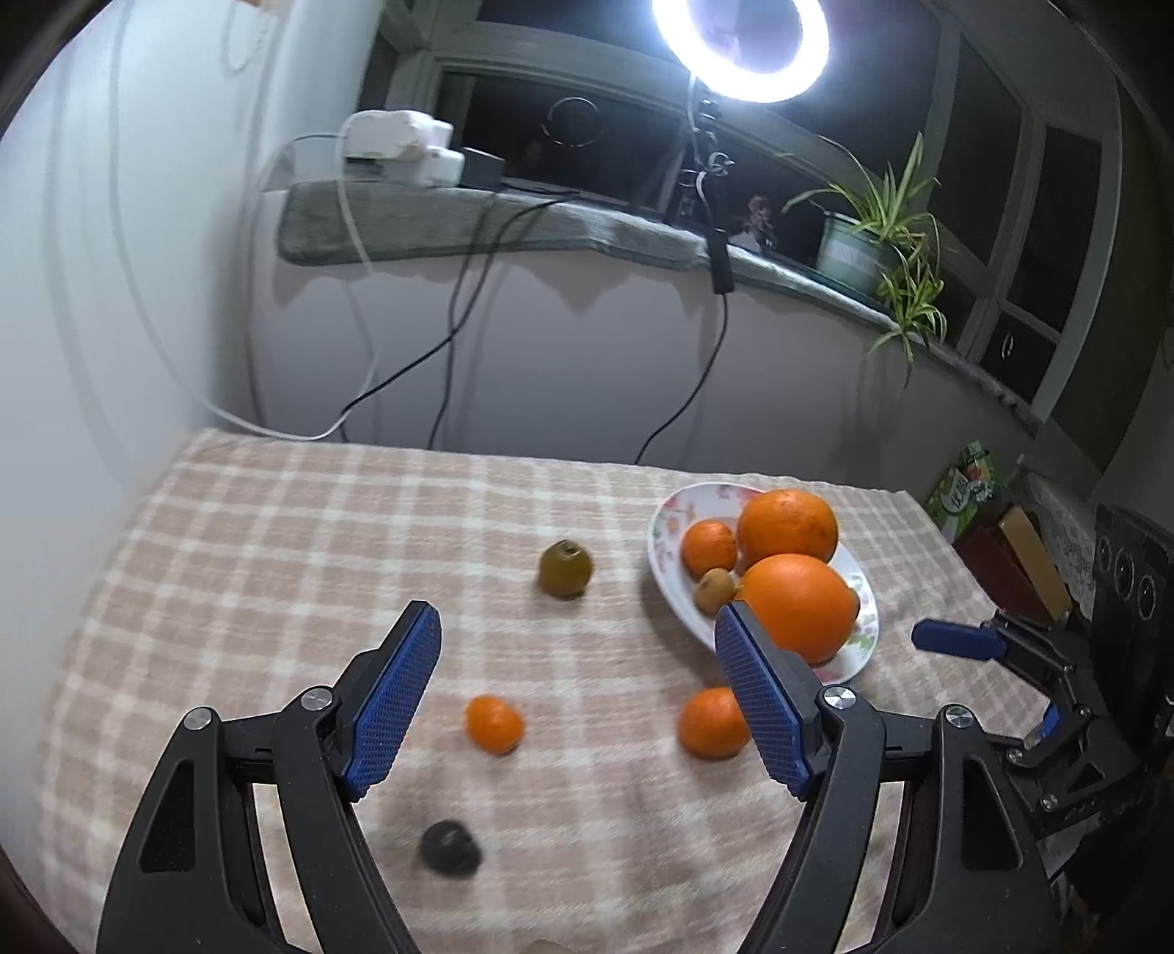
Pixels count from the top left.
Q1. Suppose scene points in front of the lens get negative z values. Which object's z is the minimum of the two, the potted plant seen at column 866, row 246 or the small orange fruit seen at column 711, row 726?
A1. the potted plant

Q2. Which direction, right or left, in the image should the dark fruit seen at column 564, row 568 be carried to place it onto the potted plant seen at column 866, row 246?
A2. right

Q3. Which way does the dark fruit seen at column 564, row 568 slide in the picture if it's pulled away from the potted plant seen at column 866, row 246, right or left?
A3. left

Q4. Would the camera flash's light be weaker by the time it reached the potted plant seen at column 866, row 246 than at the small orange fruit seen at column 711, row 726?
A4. yes

